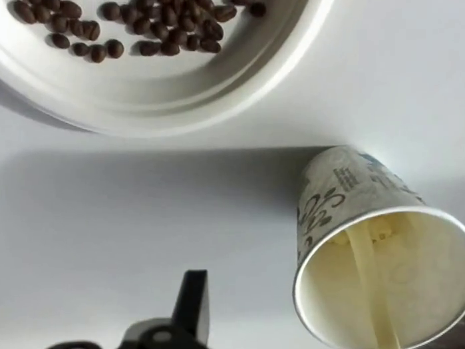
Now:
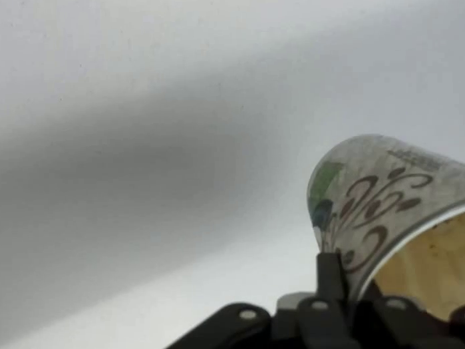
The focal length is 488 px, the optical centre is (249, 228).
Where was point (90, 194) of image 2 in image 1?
[45, 263]
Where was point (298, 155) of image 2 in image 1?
[214, 270]
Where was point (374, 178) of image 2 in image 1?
moved
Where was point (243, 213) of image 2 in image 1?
[163, 300]
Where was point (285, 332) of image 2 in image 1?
on the gripper
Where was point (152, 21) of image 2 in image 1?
[115, 160]
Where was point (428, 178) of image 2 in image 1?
moved
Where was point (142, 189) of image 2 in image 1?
[87, 268]
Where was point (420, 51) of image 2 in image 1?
hidden
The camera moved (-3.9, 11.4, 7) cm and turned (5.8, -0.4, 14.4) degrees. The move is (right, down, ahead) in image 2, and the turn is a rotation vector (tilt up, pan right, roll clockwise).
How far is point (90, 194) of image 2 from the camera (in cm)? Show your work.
In image 1: (45, 263)
Lens distortion: small
With the camera's turn undone = (45, 263) rotated by (-5.8, 0.4, -14.4) degrees = (67, 363)
Shift in y = 363 − 194 = 169 px
Pixels from centre = 363 − 228 = 135 px
Depth = (focal length × move down − pixels from centre × move ahead) / shift = (488 × 11.4 − 135 × 7) / 169 = (5563.2 − 945) / 169 = 4618.2 / 169 = 27.3 cm
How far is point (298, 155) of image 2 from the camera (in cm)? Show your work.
In image 1: (214, 270)
Lens distortion: small
With the camera's turn undone = (214, 270) rotated by (-5.8, 0.4, -14.4) degrees = (235, 327)
Shift in y = 327 − 155 = 172 px
Pixels from centre = 327 − 228 = 99 px
Depth = (focal length × move down − pixels from centre × move ahead) / shift = (488 × 11.4 − 99 × 7) / 172 = (5563.2 − 693) / 172 = 4870.2 / 172 = 28.3 cm
